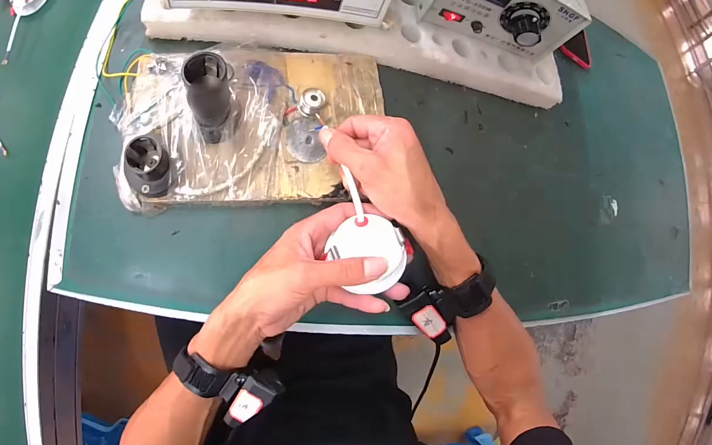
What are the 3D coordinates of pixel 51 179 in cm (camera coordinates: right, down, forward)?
(-34.1, -4.2, 29.9)

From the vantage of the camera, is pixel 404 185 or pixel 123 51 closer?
pixel 404 185

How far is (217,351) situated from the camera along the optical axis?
10.96 inches

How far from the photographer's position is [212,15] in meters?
0.313

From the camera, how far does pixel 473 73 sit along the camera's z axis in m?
0.397

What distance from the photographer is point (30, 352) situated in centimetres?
26.8

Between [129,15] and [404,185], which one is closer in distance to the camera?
[404,185]

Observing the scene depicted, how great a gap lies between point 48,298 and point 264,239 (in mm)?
272

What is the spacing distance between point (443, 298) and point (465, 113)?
0.230 m

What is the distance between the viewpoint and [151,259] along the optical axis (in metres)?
0.312

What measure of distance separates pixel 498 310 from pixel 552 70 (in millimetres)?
341

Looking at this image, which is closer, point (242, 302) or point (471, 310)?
point (242, 302)

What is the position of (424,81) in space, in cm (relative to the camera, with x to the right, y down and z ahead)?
(8.9, -16.8, 41.5)

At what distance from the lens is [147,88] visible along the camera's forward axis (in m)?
0.300

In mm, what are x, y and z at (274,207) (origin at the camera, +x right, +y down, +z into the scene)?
(-80, -15, 350)

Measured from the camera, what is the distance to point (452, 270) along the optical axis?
315 mm

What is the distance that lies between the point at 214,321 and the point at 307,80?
0.844 ft

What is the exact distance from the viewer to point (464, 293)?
314 millimetres

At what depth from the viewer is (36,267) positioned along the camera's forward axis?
0.930ft

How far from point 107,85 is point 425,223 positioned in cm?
36.8

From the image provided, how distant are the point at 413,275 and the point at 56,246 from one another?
38.1cm
